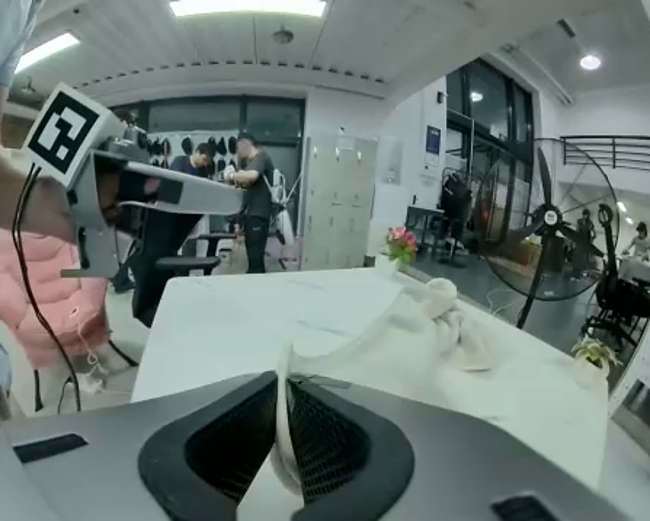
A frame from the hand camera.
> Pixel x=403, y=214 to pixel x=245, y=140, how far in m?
2.28 meters
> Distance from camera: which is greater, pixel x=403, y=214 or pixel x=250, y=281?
Pixel x=403, y=214
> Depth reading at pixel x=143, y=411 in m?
0.05 meters
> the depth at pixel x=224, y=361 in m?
0.25 meters
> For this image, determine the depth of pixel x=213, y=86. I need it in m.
2.39 meters
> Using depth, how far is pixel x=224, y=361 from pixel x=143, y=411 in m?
0.22 meters
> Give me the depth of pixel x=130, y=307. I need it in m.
1.41 meters
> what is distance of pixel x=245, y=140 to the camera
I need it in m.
2.02 meters
